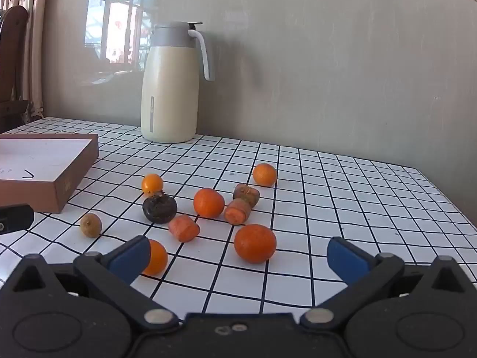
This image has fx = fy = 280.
<question>Discarding the one that sits higher in the picture, which of the cream thermos jug or the smooth orange at (255, 241) is kept?</question>
<answer>The smooth orange.</answer>
<question>Would moving the smooth orange at (255, 241) leftward in the camera view bring it horizontally closer to the cream thermos jug?</question>
<answer>Yes.</answer>
<question>If I poke the dark round fruit at (160, 208) on its right side, will it slide toward the centre of the photo?</question>
<answer>No.</answer>
<question>For the longest reach from an image edge to the dark round fruit at (160, 208), should the arm enter from the left or right edge?</question>
<answer>Right.</answer>
<question>Turning the camera which way, left or right, would fail to move the shallow brown cardboard tray at (46, 197) toward the centre of the frame?</question>
<answer>Right.</answer>
<question>Which way should the wrist shift in the image, right or left, to go from hovering above the smooth orange at (255, 241) to hovering above the cream thermos jug?</question>
<answer>Left.</answer>
